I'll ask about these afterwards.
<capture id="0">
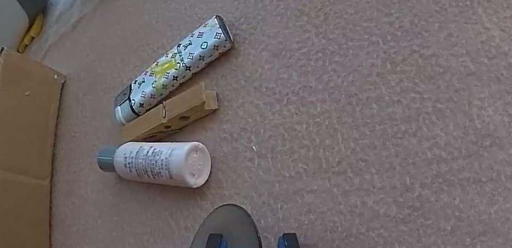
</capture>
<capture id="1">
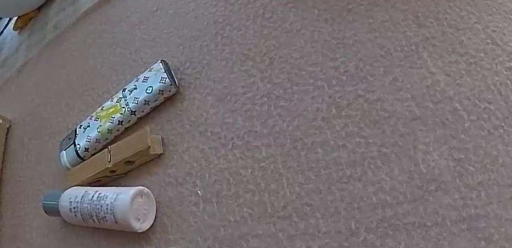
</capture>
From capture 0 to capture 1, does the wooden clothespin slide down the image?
yes
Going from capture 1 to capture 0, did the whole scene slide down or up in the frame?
up
